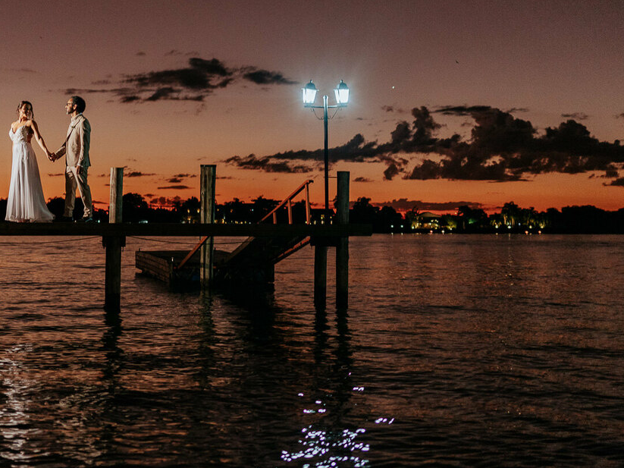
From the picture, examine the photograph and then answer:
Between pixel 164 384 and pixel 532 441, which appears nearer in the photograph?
pixel 532 441

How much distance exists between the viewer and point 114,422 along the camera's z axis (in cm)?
1008

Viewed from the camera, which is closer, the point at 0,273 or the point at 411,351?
the point at 411,351

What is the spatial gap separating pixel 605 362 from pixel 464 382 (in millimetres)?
4310

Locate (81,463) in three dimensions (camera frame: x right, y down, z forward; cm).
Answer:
(-241, 240, 831)

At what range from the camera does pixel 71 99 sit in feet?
56.2

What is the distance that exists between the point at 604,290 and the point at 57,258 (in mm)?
41854

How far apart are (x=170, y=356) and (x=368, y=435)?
656 centimetres

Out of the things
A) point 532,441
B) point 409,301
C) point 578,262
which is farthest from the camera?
point 578,262

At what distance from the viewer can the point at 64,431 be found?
31.4 ft

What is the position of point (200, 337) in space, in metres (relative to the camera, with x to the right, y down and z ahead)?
(-2.50, 2.33, 18.04)

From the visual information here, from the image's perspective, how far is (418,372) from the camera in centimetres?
1448

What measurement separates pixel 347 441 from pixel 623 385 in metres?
6.33

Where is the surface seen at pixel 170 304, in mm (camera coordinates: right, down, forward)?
(-4372, 2177, 24709)

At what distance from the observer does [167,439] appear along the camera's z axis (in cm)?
935

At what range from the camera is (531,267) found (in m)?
58.6

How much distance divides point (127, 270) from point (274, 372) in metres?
33.0

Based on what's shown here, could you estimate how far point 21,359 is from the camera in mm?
14754

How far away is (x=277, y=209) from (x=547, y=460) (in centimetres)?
1495

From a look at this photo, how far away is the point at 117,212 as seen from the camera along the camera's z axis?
18.5 m

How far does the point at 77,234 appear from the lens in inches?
677

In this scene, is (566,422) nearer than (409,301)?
Yes

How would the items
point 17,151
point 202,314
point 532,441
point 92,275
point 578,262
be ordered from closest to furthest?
point 532,441 → point 17,151 → point 202,314 → point 92,275 → point 578,262
